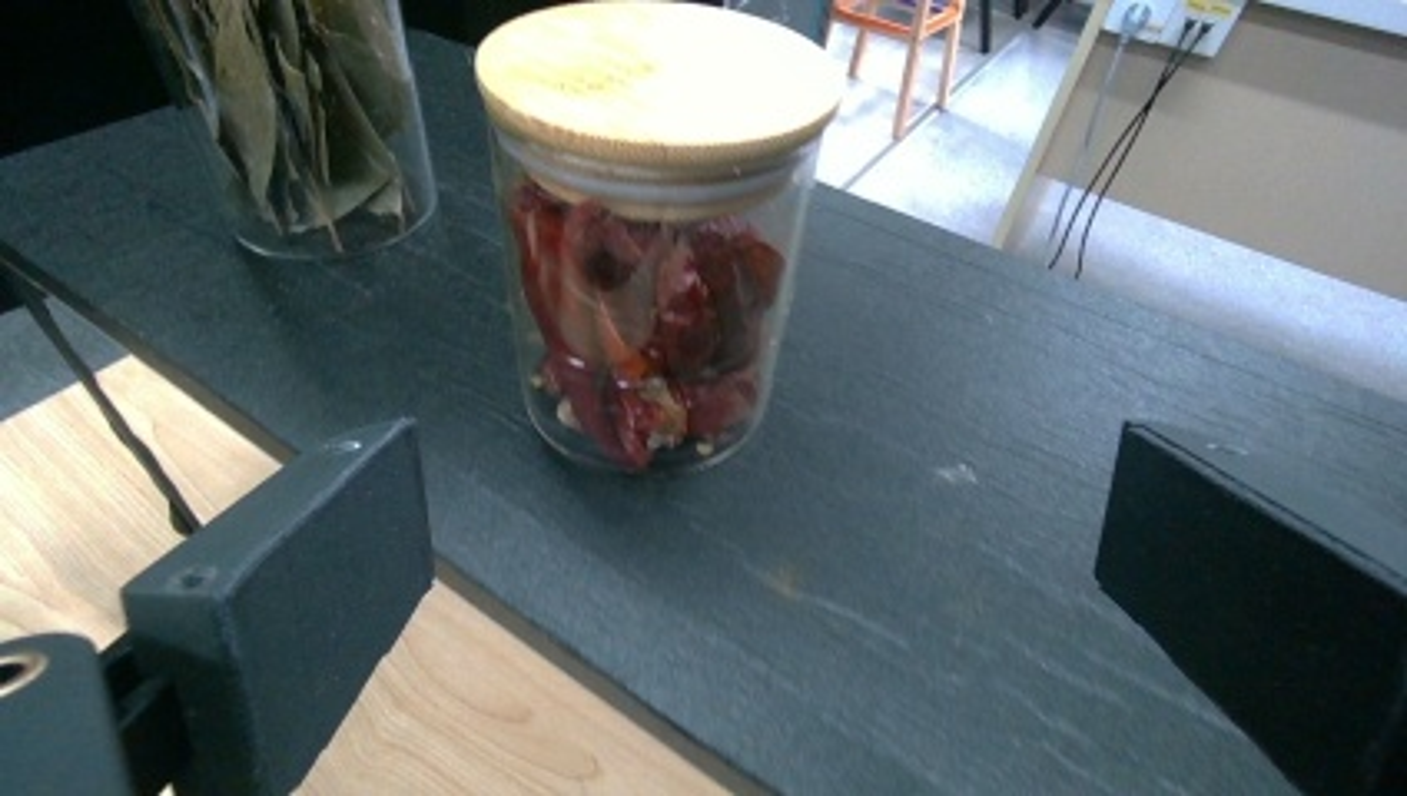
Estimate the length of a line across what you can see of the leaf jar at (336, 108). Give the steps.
Actual size ≈ 5.5 cm
Opposite edges: (209, 133), (417, 93)
Size in the image = √((417 - 209)² + (133 - 93)²) = 212 px
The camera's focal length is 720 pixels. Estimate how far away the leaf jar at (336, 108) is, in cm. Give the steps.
Depth = focal length · actual size / size in the image = 720 · 5.5 / 212 = 18.7 cm
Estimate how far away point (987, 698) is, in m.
0.14
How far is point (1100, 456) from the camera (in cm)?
18.6
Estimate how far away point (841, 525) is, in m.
0.16
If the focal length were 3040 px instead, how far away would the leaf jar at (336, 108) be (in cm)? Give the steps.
Depth = focal length · actual size / size in the image = 3040 · 5.5 / 212 = 78.9 cm
